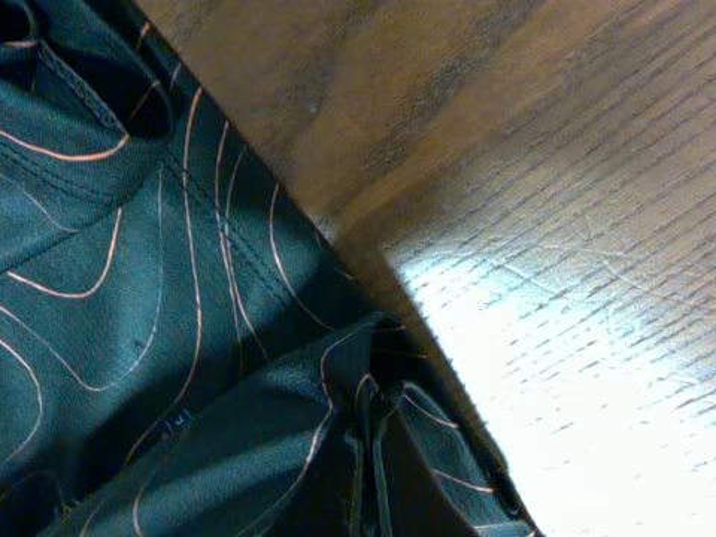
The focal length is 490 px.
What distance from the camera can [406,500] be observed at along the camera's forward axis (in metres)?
0.061

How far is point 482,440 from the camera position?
13.7cm

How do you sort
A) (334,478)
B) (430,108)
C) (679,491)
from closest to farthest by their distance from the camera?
(334,478) < (430,108) < (679,491)

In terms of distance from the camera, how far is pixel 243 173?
11.4 centimetres

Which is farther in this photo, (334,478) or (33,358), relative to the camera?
(33,358)

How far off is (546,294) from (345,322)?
0.166 ft

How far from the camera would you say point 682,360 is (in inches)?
4.76

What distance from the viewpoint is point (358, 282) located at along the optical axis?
0.122 metres

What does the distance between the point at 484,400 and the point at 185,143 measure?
10.1 cm

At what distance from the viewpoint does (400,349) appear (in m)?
0.127

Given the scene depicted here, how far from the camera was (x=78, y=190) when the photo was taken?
4.50 inches

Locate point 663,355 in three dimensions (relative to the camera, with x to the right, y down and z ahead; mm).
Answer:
(78, 22, 121)

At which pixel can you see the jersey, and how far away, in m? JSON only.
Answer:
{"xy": [88, 299], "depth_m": 0.132}

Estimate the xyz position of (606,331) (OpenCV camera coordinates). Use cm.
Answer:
(6.3, 1.6, 12.0)

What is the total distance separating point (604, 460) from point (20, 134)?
0.171 metres

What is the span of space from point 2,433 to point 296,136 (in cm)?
13.6

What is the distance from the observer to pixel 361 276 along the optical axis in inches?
4.79

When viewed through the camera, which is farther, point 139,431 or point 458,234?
point 139,431
